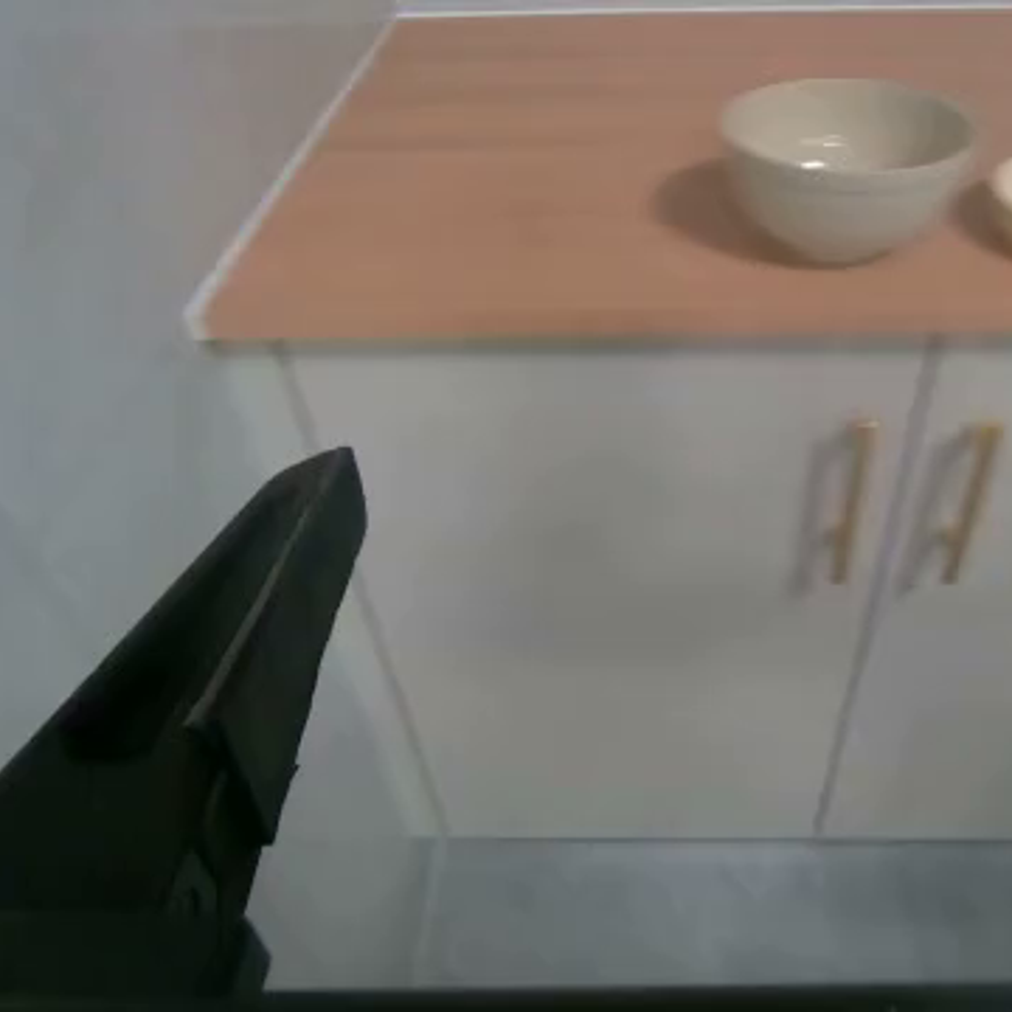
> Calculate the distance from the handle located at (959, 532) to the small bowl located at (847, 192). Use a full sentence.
The segment joining the handle located at (959, 532) and the small bowl located at (847, 192) has a length of 27.3 cm.
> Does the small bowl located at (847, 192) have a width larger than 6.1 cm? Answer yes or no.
yes
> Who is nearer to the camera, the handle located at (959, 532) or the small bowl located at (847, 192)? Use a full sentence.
Looking at the handle located at (959, 532) and the small bowl located at (847, 192), the camera sits closer to the small bowl.
